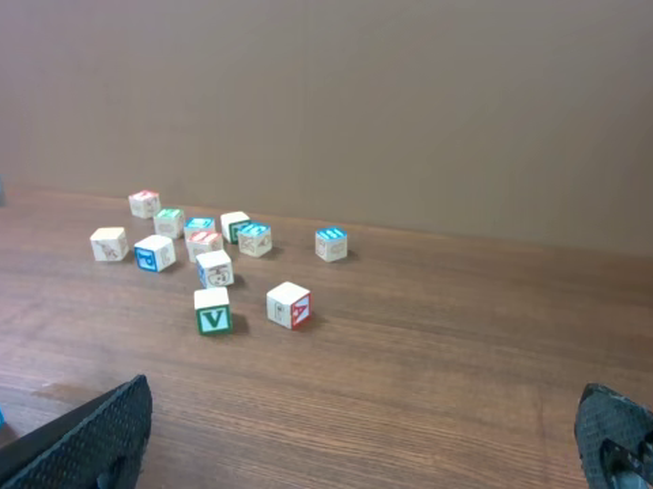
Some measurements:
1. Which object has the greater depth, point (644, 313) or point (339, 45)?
point (339, 45)
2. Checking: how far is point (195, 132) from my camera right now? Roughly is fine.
approx. 64 cm
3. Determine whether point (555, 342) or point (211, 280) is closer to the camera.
point (555, 342)
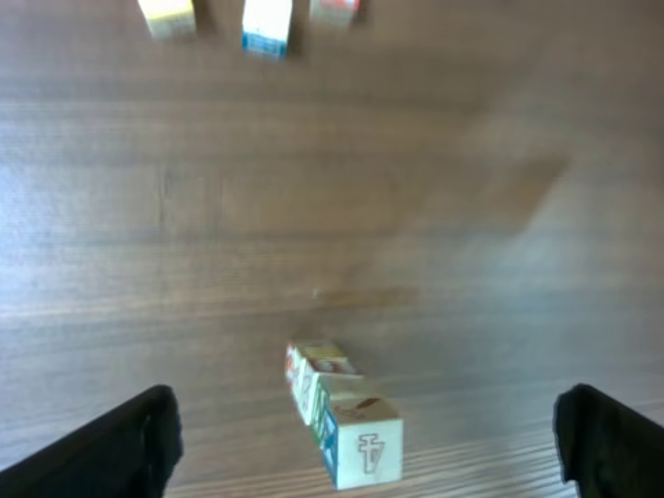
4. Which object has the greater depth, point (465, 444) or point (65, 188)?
point (465, 444)
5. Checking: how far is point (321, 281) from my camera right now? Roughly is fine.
approx. 35 cm
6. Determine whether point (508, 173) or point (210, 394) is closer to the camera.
point (210, 394)
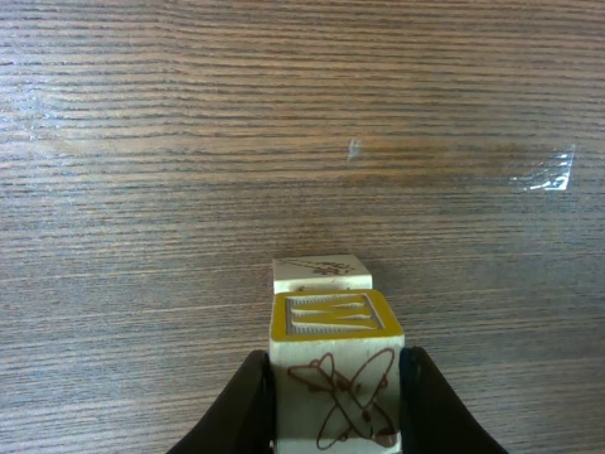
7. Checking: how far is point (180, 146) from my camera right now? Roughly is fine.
approx. 14 cm
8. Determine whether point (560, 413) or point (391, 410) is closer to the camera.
point (391, 410)
